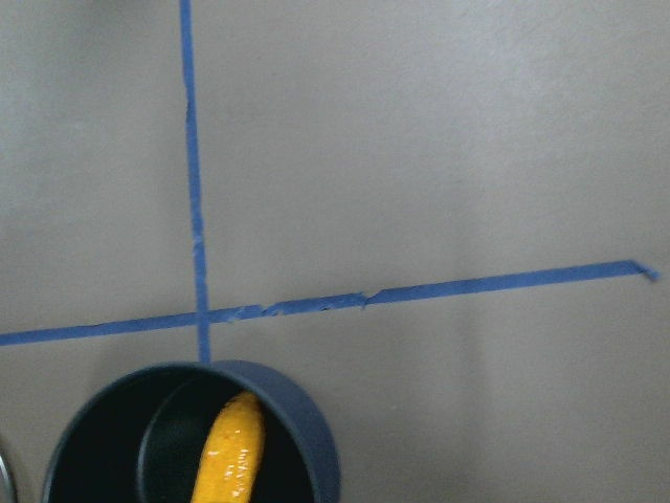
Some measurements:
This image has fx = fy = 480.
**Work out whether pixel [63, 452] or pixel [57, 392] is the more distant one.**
pixel [57, 392]

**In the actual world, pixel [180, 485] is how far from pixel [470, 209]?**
approx. 29.7 cm

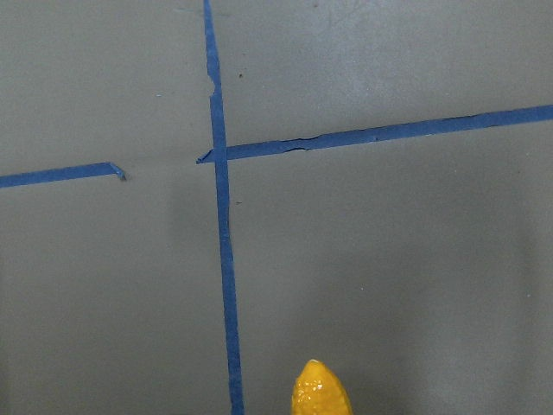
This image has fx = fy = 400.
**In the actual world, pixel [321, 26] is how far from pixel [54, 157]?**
approx. 23.7 cm

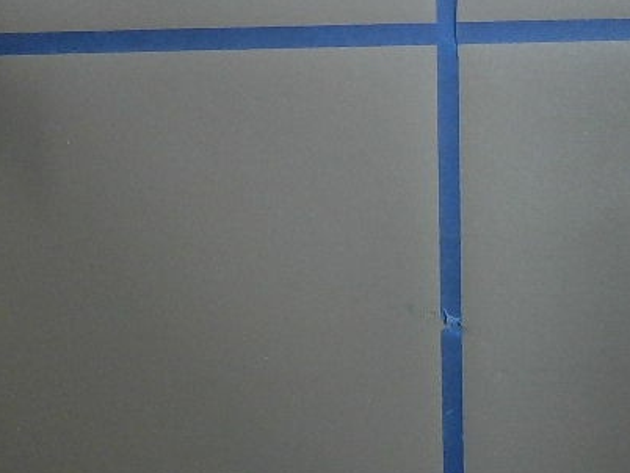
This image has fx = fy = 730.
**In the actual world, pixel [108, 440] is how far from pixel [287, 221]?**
approx. 13.5 cm

